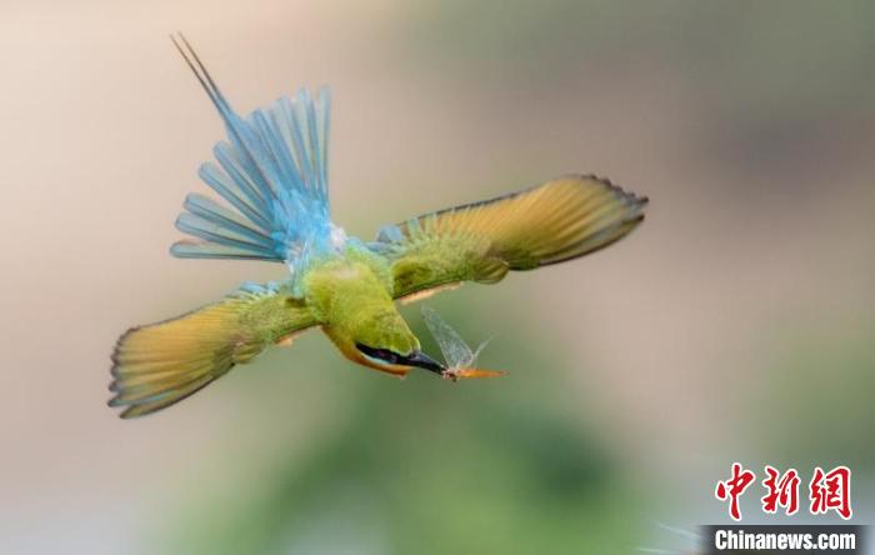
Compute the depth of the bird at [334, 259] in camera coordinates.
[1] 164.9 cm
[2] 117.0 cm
2
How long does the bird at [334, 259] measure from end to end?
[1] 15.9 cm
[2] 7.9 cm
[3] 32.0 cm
3
